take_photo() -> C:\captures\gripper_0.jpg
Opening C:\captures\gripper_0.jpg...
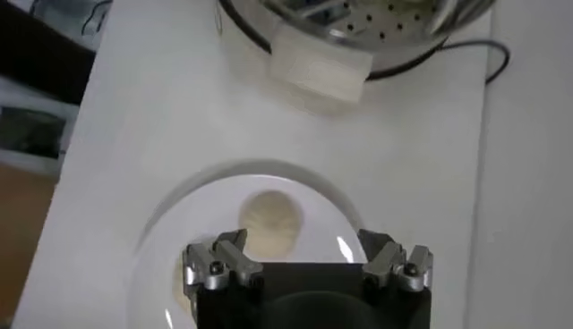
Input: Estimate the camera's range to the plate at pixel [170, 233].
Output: ~361 mm
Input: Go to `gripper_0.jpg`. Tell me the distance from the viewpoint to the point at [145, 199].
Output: ~367 mm
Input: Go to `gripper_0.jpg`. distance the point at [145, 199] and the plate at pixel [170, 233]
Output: ~54 mm
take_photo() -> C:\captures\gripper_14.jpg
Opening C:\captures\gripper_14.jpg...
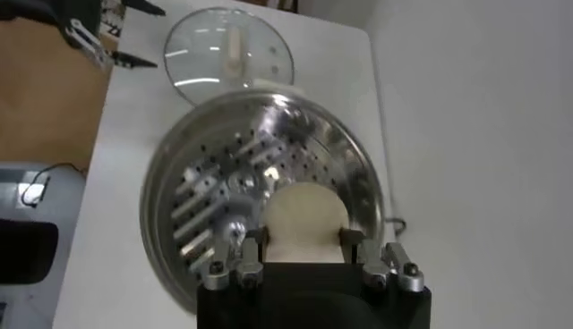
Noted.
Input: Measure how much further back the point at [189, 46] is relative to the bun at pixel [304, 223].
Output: ~405 mm
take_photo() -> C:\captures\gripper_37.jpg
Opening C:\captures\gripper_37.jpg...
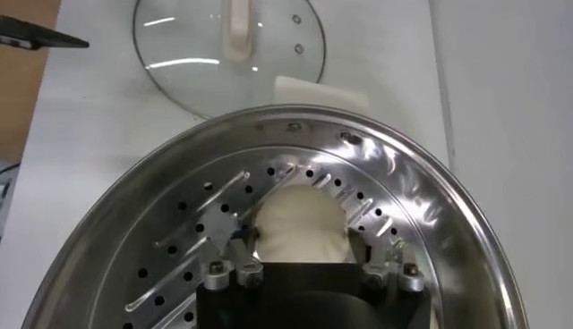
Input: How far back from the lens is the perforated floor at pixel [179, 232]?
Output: ~227 mm
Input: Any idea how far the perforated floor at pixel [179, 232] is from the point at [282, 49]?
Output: ~328 mm
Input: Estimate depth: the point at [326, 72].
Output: ~462 mm
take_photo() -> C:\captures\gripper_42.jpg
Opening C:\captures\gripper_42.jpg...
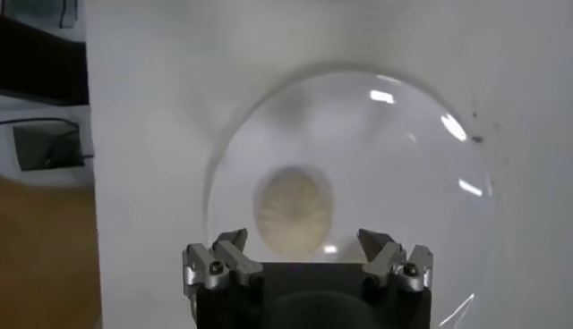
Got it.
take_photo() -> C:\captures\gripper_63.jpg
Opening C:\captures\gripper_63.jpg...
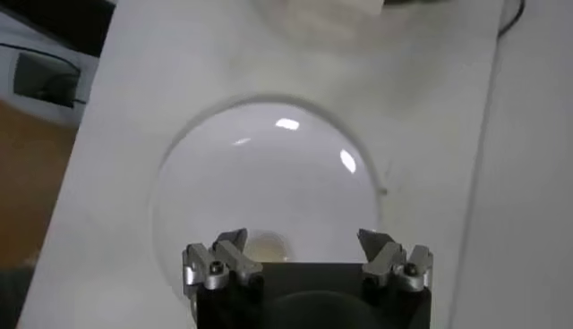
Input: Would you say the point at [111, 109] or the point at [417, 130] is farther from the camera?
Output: the point at [417, 130]
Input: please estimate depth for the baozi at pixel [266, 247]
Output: ~422 mm
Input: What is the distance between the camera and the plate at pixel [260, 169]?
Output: ~423 mm
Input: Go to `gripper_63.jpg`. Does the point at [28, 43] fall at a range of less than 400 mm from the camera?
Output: no
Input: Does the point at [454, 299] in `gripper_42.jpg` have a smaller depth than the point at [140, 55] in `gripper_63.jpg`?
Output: yes
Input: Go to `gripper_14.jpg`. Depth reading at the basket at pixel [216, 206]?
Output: ~398 mm
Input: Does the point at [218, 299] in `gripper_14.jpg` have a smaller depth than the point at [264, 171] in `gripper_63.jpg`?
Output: yes
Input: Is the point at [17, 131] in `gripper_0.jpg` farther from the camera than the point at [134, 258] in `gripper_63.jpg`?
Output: yes
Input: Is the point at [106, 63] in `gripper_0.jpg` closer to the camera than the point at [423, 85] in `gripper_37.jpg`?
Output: yes
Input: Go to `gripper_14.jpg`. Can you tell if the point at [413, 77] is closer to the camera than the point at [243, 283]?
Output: no
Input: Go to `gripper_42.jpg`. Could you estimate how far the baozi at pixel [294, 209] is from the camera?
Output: ~319 mm
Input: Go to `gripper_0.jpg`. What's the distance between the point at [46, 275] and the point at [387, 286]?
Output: ~394 mm
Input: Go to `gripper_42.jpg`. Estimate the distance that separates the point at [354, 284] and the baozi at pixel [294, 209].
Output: ~175 mm
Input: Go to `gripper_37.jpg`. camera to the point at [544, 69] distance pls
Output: ~576 mm
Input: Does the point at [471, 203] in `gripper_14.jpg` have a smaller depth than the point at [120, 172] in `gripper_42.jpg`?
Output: no
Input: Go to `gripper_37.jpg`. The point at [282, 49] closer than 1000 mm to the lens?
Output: yes
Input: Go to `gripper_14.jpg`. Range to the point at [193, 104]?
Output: ~591 mm
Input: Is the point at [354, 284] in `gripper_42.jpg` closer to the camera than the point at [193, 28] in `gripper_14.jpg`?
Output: yes
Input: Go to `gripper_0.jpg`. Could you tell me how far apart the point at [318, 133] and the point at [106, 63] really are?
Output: ~296 mm
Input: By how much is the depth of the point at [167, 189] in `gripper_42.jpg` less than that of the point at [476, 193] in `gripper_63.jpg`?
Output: 170 mm
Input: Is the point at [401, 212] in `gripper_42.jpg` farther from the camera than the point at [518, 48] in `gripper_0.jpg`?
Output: no
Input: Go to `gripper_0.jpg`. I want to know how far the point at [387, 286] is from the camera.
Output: ~148 mm
